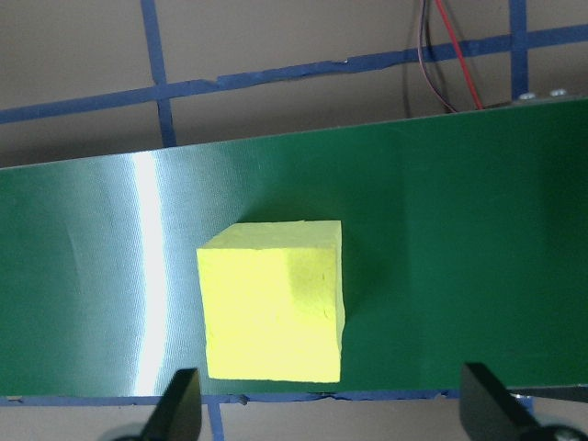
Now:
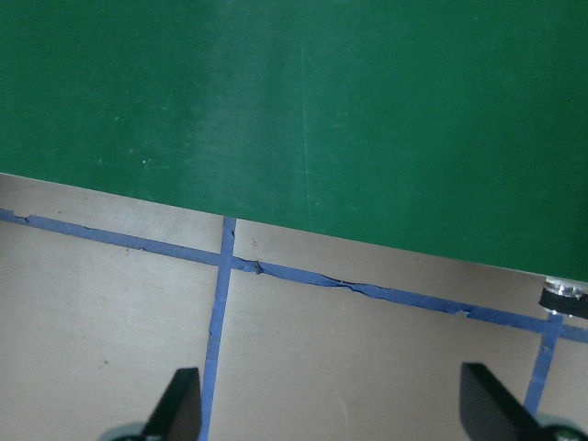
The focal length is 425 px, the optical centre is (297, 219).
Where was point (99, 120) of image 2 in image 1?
[54, 334]
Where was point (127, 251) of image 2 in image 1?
[120, 409]
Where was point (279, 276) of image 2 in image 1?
[265, 401]
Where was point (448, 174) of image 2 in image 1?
[381, 316]
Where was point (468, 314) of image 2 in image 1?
[446, 396]
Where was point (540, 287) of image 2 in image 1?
hidden
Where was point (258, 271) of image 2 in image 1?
[244, 401]
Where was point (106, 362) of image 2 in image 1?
out of view
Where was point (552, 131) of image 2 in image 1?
[462, 261]
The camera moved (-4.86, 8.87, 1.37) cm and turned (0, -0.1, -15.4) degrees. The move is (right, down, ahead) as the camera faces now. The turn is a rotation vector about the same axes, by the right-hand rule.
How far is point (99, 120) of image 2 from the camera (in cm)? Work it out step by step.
Match in image 1: (54, 334)
Lens distortion: small
Without the rotation = (54, 334) rotated by (0, 0.1, 15.4) degrees = (33, 265)
Shift in y = 265 - 120 = 145 px
Pixels from centre = 265 - 219 = 46 px
Depth = (focal length × move down - pixels from centre × move ahead) / shift = (425 × 8.87 - 46 × 1.37) / 145 = (3769.75 - 63.02) / 145 = 3706.73 / 145 = 25.6 cm
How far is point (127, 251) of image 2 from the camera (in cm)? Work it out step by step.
Match in image 1: (120, 409)
Lens distortion: small
Without the rotation = (120, 409) rotated by (0, 0.1, 15.4) degrees = (77, 355)
Shift in y = 355 - 251 = 104 px
Pixels from centre = 355 - 219 = 136 px
Depth = (focal length × move down - pixels from centre × move ahead) / shift = (425 × 8.87 - 136 × 1.37) / 104 = (3769.75 - 186.32) / 104 = 3583.43 / 104 = 34.5 cm
